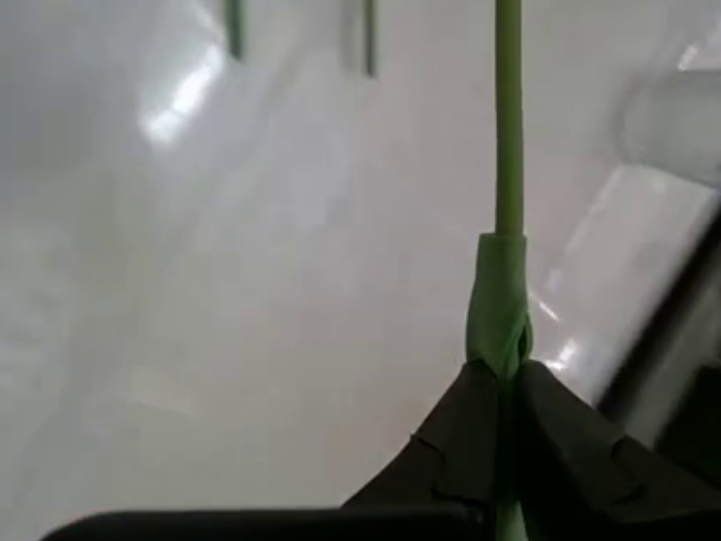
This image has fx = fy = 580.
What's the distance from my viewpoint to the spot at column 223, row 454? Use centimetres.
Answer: 27.8 cm
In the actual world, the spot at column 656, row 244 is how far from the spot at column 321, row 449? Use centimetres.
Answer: 28.9 cm
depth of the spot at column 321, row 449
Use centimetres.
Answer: 30.8 cm
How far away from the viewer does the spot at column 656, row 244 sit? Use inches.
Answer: 16.2 in
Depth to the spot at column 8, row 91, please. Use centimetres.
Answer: 19.8 cm
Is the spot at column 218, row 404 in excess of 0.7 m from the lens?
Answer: no
